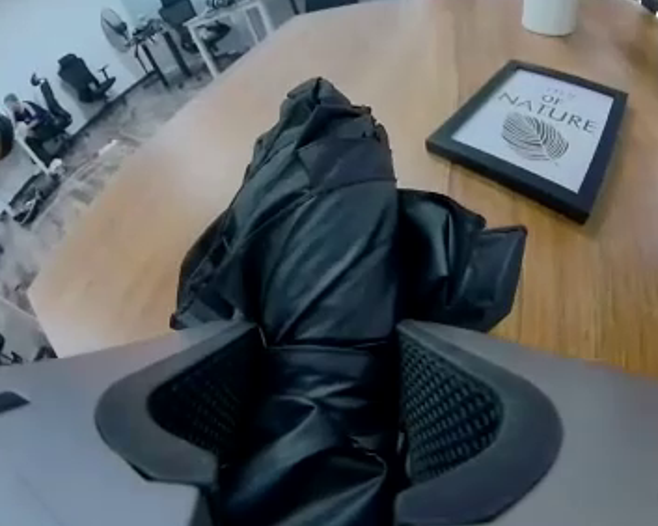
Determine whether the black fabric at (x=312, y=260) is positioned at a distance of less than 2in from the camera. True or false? False.
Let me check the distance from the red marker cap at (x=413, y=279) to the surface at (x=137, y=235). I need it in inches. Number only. No red marker cap visible.
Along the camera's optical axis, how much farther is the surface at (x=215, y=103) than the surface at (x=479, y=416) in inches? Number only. 14.6
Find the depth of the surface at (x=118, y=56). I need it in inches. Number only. 118.3
